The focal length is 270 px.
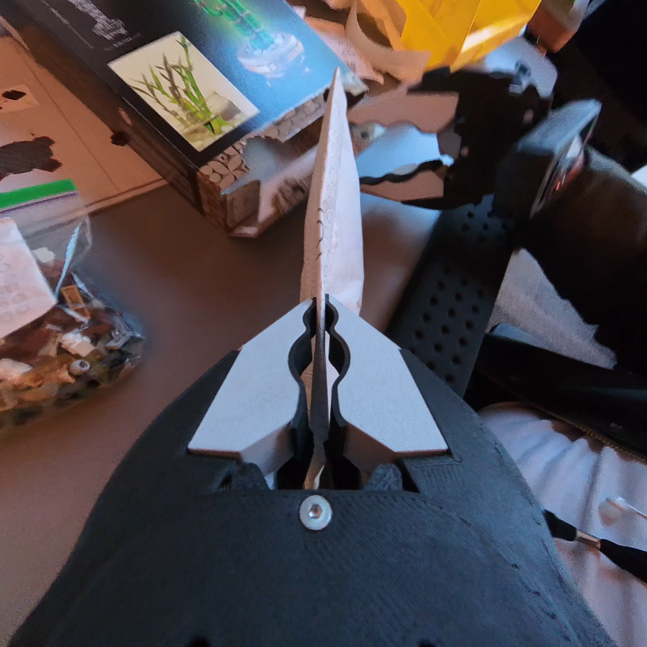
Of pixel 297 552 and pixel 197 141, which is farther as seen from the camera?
pixel 197 141

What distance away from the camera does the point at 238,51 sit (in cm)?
22.7

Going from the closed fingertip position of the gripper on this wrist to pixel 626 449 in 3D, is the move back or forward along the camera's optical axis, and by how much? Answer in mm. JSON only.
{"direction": "forward", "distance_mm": 108}

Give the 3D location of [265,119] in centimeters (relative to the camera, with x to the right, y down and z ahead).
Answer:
(-4.7, -16.5, 21.9)

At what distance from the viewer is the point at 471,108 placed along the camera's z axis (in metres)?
0.207

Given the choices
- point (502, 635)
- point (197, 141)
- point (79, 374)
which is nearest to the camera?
point (502, 635)

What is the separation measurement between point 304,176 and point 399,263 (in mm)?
136

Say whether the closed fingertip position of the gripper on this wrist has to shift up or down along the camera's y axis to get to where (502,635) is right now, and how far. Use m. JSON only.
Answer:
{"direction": "down", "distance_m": 0.057}

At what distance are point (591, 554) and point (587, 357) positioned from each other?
62.12 inches

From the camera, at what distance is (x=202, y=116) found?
0.206 m

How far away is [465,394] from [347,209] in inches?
14.87

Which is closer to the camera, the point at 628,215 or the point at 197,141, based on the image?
the point at 197,141

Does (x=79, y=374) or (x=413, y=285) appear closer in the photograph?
(x=79, y=374)

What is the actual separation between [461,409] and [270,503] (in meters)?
0.054

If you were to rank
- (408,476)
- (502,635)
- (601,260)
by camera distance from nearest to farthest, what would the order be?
(502,635)
(408,476)
(601,260)

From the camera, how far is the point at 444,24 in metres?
0.329

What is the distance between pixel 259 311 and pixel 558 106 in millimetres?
1118

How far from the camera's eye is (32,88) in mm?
236

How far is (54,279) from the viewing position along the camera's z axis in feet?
0.579

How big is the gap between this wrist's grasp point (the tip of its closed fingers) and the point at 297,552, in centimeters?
12.0

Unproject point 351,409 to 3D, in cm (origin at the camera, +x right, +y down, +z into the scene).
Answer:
(0.8, 2.4, 7.4)

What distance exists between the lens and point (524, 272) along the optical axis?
4.510ft

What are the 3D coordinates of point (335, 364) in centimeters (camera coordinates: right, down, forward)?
(0.5, 1.6, 10.8)

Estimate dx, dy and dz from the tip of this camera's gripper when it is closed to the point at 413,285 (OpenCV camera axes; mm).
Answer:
(97, -26, 138)

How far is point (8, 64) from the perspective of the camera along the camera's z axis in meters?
0.234

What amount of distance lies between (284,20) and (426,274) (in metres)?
0.272

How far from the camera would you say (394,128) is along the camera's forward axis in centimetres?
35.0
